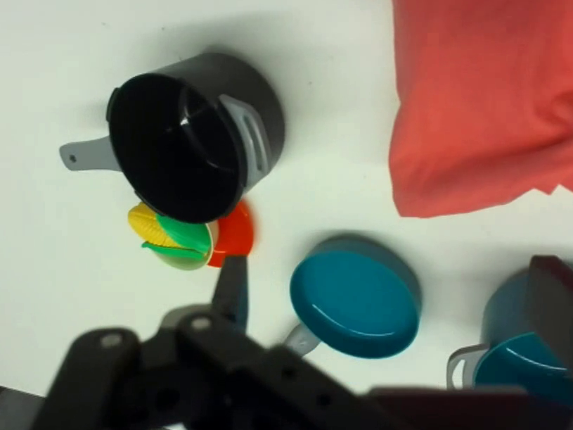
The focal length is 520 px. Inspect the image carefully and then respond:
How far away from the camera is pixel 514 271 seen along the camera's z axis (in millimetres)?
396

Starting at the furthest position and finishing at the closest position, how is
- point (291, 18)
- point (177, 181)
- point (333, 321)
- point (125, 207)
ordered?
point (125, 207), point (333, 321), point (177, 181), point (291, 18)

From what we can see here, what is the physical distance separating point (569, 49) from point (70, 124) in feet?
1.412

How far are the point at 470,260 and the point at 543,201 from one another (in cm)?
7.2

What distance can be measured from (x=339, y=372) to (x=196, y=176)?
0.257 m

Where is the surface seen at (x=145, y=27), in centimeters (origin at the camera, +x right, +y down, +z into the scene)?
(-11.5, -15.3, 41.9)

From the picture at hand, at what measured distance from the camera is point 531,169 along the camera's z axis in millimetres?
307

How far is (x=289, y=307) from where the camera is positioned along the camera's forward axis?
1.685 feet

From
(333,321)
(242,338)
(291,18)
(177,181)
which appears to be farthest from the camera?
(333,321)

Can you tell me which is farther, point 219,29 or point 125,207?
point 125,207

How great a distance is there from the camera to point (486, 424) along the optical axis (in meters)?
0.089

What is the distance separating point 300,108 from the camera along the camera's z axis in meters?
0.402

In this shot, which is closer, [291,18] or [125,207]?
[291,18]

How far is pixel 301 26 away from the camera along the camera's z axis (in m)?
0.369

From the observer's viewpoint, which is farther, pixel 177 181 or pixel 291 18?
pixel 177 181

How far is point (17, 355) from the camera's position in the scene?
796mm

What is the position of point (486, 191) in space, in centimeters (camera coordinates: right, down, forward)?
(12.1, -1.5, 31.3)

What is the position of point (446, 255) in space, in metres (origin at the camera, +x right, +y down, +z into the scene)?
(0.127, 0.032, 0.412)

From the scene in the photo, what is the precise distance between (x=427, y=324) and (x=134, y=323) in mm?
359

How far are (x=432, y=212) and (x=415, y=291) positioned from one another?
117 mm

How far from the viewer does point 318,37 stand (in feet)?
1.210

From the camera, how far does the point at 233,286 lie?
13.5cm

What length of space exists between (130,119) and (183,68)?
2.70 inches
